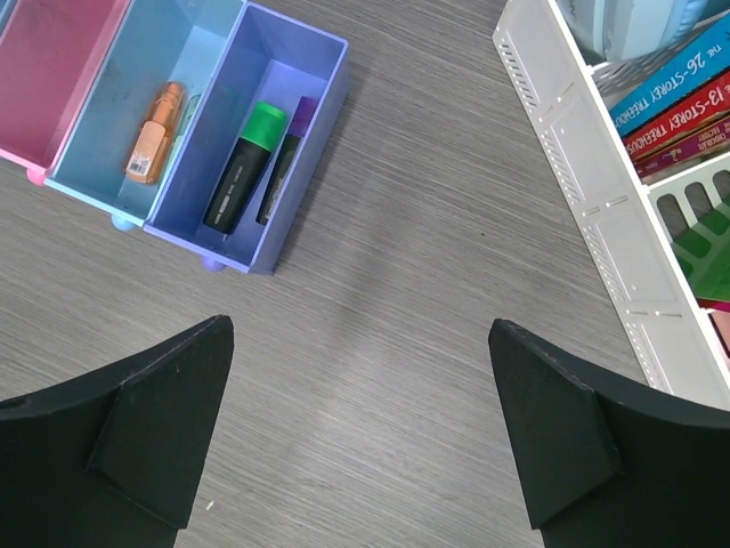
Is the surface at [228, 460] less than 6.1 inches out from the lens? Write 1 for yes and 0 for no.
0

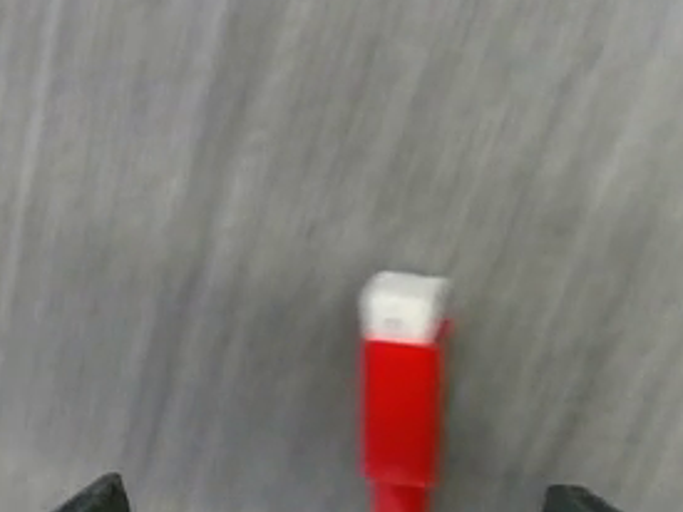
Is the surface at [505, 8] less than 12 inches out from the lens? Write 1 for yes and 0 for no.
1

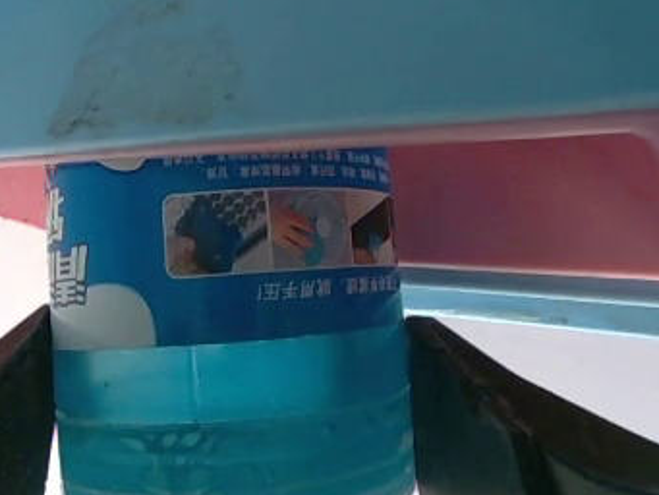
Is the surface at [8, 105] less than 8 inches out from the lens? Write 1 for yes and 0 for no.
1

